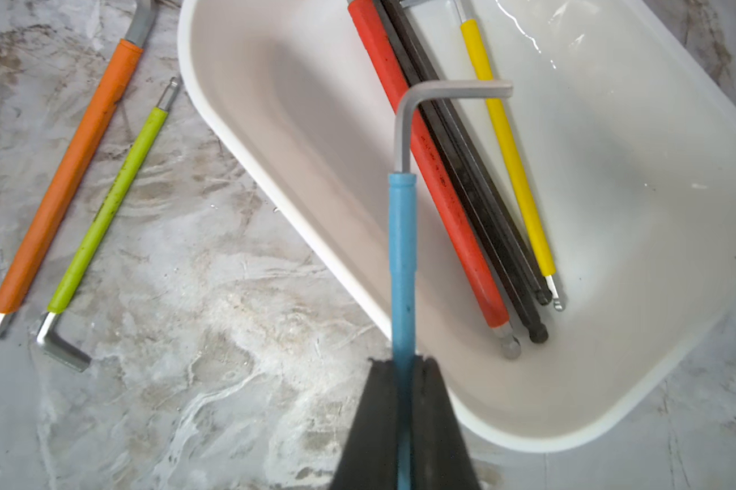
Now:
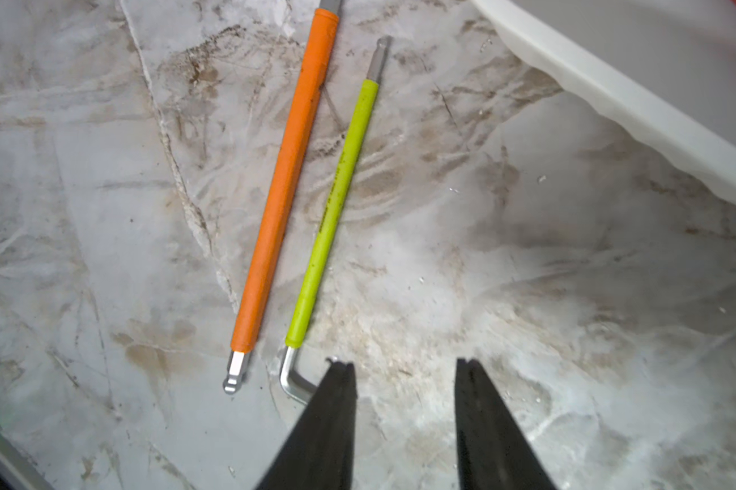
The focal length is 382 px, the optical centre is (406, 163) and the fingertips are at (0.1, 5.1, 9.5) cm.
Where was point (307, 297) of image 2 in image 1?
[75, 273]
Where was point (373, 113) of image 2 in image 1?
[160, 134]
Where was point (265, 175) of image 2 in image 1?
[52, 165]
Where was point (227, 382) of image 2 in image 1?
out of view
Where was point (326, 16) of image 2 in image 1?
[129, 47]
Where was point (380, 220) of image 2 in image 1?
[151, 219]
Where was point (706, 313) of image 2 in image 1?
[358, 312]
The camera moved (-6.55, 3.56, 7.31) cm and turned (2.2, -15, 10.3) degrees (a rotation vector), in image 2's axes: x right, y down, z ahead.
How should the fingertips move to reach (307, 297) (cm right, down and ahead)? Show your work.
Match in image 1: (75, 273)
Lens distortion: small
Without the rotation = (75, 273) rotated by (-2.2, 15, -10.3) degrees = (238, 312)
Disparity in x = 238 - 307 = -69 px
Pixels from centre = 238 - 406 = -168 px
Depth = (focal length · move right - pixels from centre · move ahead) / disparity = (382 · (-6.55) - (-168) · 7.31) / (-69) = (-2502.1 - (-1228.08)) / (-69) = -1274.02 / (-69) = 18.5 cm
Right of the camera ≈ -4.7 cm
Down from the camera ≈ 6.0 cm
Offset = (right, down, depth) - fingertips = (-4.7, 6.0, 18.5) - (0.1, 5.1, 9.5) = (-4.8, 0.9, 9.0) cm
Between the fingers? no
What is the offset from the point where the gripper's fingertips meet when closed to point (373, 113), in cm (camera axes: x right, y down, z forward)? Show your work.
Match in image 1: (160, 134)
Lens distortion: small
Without the rotation = (160, 134) rotated by (-2.2, 15, -10.3) degrees = (283, 182)
Disparity in x = 283 - 373 = -90 px
Pixels from centre = 283 - 406 = -123 px
Depth = (focal length · move right - pixels from centre · move ahead) / disparity = (382 · (-6.55) - (-123) · 7.31) / (-90) = (-2502.1 - (-899.13)) / (-90) = -1602.97 / (-90) = 17.8 cm
Right of the camera = (x - centre x) · depth / focal length = (373 - 406) · 17.8 / 382 = -1.5 cm
Down from the camera = (y - centre y) · depth / focal length = (113 - 163) · 17.8 / 382 = -2.3 cm
Offset = (right, down, depth) - fingertips = (-1.5, -2.3, 17.8) - (0.1, 5.1, 9.5) = (-1.6, -7.4, 8.3) cm
Between the fingers? no
